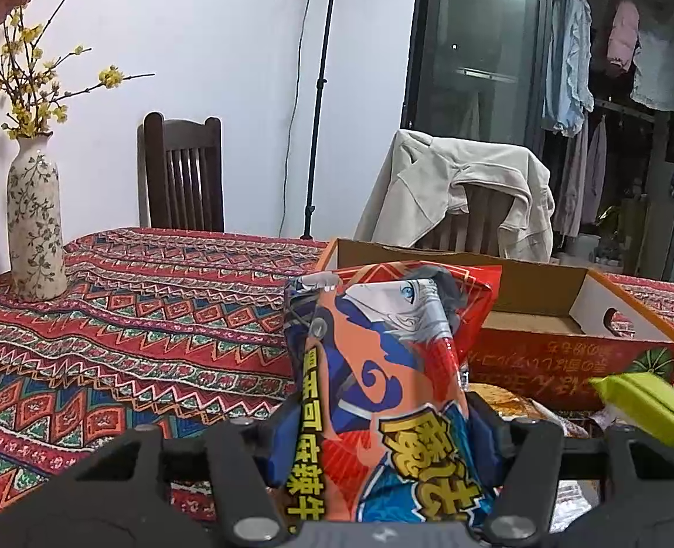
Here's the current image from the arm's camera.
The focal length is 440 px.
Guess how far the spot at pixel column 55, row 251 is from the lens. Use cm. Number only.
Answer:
44.7
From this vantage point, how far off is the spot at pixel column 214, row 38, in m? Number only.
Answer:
1.103
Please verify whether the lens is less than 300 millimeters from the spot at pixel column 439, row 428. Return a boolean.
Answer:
True
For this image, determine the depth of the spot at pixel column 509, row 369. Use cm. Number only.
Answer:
30.0
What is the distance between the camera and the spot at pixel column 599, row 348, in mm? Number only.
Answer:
287
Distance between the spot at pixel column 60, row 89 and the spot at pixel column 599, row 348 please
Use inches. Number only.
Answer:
31.2
